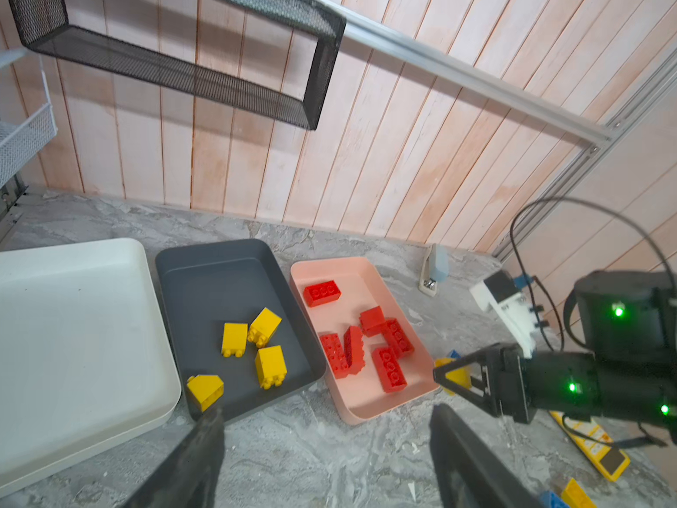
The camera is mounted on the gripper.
the pink tray near [357, 392] distance along gripper axis: 250mm
the yellow brick near [270, 363] distance from fingertips: 323mm
fingertip distance (the white tray near [61, 380]): 400mm
lateral correction for the dark grey tray near [221, 280]: left: 178mm
